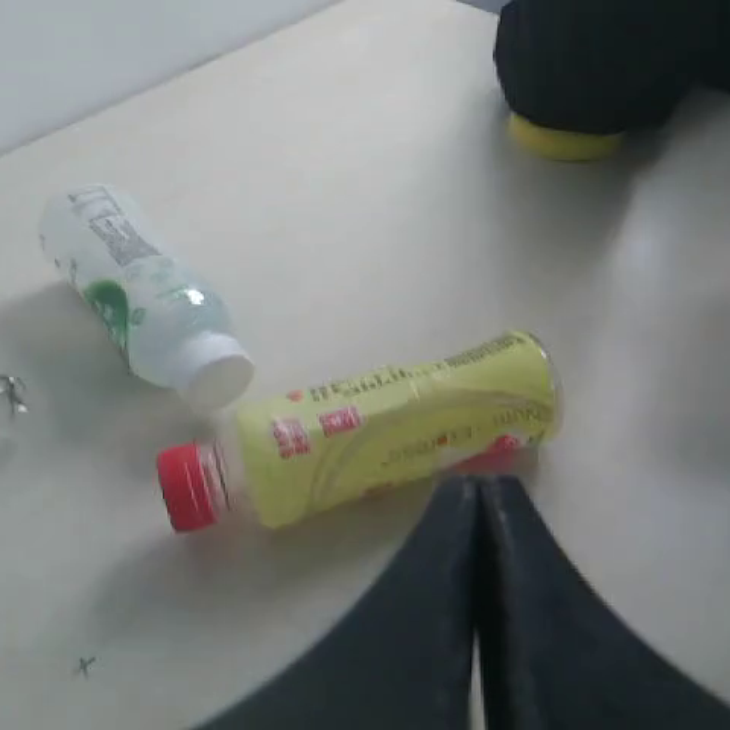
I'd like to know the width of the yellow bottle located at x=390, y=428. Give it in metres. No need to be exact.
0.06m, roughly.
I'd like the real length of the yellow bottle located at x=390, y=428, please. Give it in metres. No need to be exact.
Estimated 0.20m.
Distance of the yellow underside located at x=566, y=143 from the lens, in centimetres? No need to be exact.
Looks like 63cm.
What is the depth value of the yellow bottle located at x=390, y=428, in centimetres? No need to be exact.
36cm from the camera.
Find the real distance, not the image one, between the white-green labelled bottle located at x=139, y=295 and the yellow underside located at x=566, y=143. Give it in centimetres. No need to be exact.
approx 36cm
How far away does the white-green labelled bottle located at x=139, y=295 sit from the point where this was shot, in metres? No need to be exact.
Its depth is about 0.41m.
